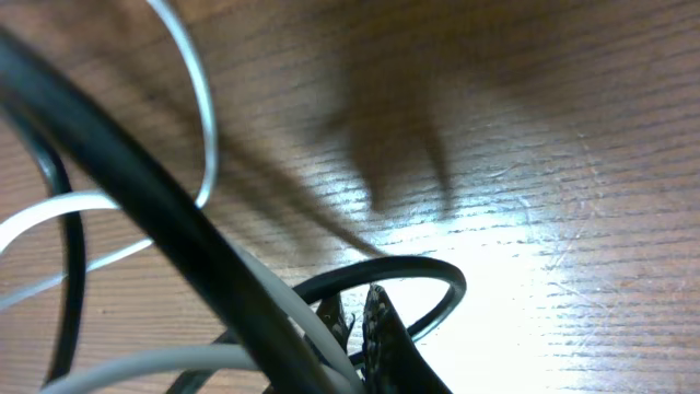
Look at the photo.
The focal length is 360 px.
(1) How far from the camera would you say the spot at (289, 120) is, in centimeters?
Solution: 11.2 cm
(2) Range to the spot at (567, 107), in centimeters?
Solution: 9.1 cm
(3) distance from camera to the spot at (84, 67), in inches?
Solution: 4.8 in
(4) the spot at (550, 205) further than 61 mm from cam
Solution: Yes
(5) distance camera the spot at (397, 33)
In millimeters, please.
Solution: 94 mm
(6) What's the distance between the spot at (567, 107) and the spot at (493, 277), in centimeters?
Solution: 5.6 cm
